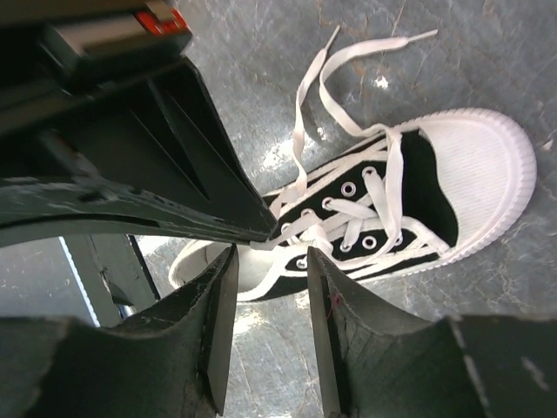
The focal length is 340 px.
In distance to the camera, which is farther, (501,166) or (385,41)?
(385,41)

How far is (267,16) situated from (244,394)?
1.155ft

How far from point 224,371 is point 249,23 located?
0.904 ft

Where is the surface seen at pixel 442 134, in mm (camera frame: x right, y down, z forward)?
(95, -43, 195)

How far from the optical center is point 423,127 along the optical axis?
7.92 inches

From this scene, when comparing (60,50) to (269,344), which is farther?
(269,344)

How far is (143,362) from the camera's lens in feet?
0.158

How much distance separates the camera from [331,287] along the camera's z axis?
0.323 ft

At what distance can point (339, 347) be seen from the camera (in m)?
0.075

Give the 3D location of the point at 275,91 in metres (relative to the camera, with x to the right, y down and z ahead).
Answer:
(-0.001, -0.098, 0.283)

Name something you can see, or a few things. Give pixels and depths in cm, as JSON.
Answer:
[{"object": "shoe", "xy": [479, 166], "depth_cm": 18.9}]

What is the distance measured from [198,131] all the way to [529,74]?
0.202 metres

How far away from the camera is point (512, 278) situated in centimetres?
22.1

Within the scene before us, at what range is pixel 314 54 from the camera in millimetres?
263

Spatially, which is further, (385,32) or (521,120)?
(385,32)

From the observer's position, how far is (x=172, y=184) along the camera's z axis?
122 mm

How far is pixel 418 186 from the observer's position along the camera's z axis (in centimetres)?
20.4

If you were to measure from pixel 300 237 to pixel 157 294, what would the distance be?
0.812ft
